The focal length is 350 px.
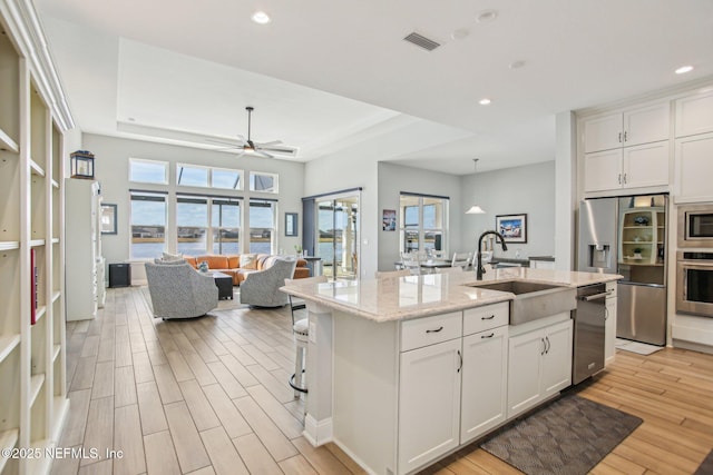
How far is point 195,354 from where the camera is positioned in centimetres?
373

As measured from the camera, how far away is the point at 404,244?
8.48 m

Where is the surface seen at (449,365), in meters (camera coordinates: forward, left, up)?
(1.88, -0.50, -0.69)

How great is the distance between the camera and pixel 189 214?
9078mm

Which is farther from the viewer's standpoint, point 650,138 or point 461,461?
point 650,138

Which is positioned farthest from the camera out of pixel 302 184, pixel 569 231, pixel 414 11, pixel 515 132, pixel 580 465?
pixel 302 184

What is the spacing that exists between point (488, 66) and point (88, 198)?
18.1ft

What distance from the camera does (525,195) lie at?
26.8 feet

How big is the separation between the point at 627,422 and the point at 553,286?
1.01 m

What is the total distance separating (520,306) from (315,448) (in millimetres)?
1536

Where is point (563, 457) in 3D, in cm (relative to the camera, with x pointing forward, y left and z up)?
(202, -118, -126)

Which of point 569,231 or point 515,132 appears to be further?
point 515,132

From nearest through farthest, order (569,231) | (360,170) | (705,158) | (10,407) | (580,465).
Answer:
(10,407), (580,465), (705,158), (569,231), (360,170)

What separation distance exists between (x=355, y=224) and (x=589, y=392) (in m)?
6.01

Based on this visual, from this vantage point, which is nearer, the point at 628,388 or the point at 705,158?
the point at 628,388

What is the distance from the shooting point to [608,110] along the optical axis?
441 centimetres

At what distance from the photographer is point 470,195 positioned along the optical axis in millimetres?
9258

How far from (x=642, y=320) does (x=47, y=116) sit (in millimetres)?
5799

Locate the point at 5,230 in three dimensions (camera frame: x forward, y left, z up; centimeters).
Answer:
(153, 153, 3)

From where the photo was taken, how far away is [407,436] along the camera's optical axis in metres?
1.73

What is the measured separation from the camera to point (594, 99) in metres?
4.22

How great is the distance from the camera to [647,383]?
3.04 meters

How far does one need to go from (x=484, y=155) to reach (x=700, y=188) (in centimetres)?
377
